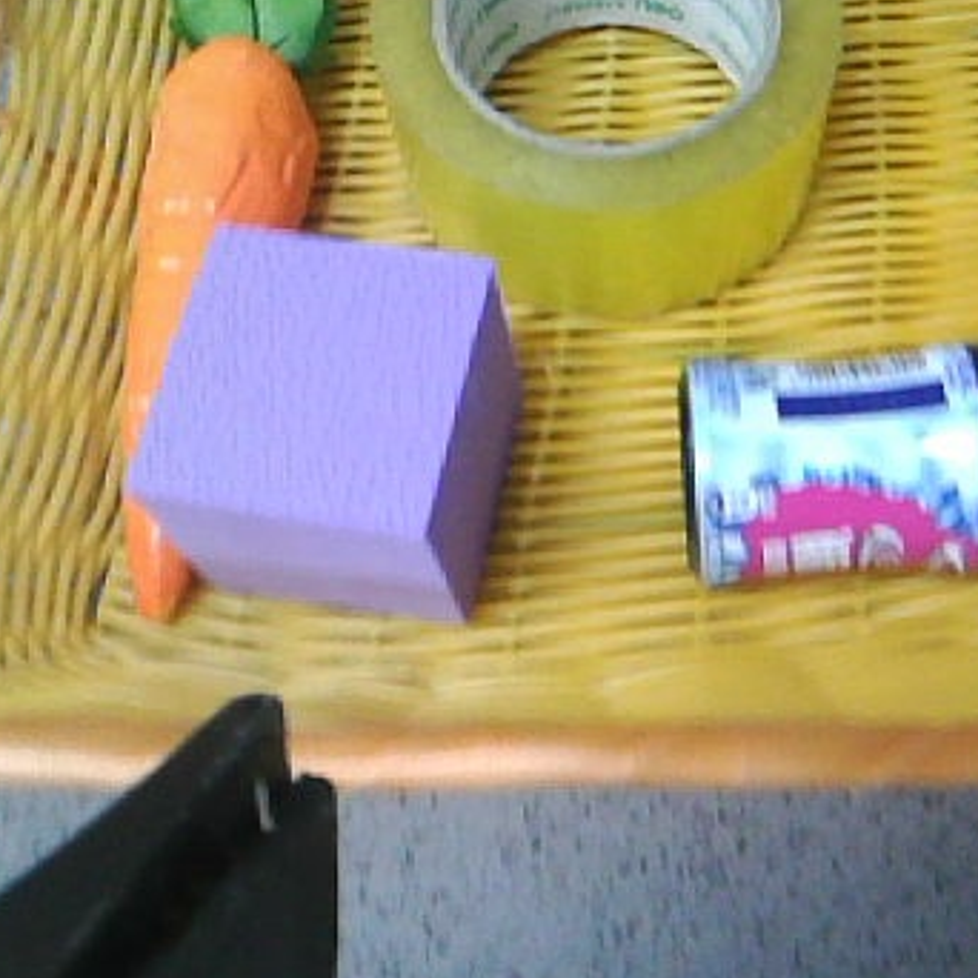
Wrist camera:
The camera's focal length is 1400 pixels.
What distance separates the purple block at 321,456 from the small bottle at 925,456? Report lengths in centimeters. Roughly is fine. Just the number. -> 12
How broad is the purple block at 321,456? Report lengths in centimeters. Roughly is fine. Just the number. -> 8
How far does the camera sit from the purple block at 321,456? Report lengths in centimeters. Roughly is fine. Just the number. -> 27
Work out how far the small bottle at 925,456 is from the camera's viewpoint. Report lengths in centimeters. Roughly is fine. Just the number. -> 28
